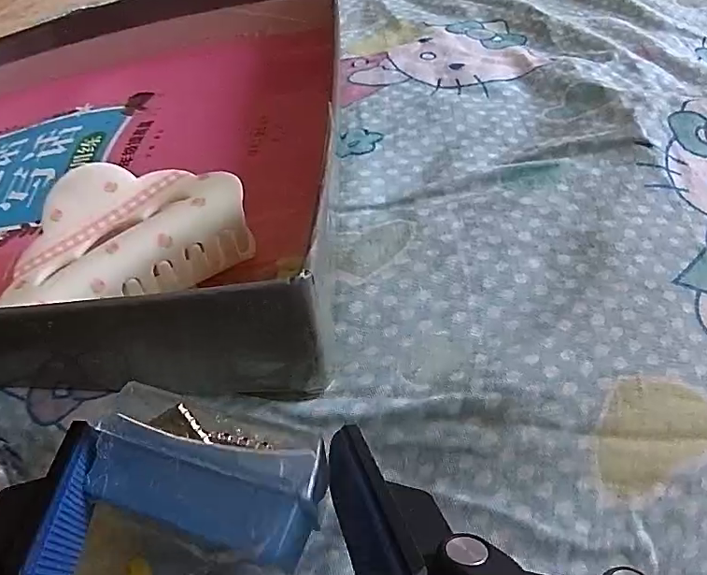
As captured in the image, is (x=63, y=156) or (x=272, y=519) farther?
(x=63, y=156)

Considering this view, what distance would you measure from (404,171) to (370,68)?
81 millimetres

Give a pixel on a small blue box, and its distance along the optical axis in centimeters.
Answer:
(211, 487), 9.3 centimeters

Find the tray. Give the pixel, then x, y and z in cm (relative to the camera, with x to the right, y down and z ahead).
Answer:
[52, 350], at (-7.3, 1.6, 12.7)

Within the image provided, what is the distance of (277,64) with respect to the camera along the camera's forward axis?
256 millimetres

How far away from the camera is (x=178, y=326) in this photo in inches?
4.69

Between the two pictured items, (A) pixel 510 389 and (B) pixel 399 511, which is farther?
(A) pixel 510 389

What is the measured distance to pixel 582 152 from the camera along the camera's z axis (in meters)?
0.183

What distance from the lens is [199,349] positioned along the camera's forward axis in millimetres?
126

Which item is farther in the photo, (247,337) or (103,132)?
(103,132)

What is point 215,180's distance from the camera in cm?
15.3

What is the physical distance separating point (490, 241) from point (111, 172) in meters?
0.112

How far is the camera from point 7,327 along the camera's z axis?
0.119 meters

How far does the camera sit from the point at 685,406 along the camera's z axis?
0.398 ft

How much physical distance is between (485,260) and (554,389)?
44mm

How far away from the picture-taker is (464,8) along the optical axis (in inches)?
11.04

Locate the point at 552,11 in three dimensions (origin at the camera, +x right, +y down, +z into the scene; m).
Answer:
(0.117, -0.147, 0.277)

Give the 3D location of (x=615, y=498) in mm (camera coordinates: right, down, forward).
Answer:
(60, 45, 112)

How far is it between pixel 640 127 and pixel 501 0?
0.136 m

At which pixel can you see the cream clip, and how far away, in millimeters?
(127, 237), 141 millimeters
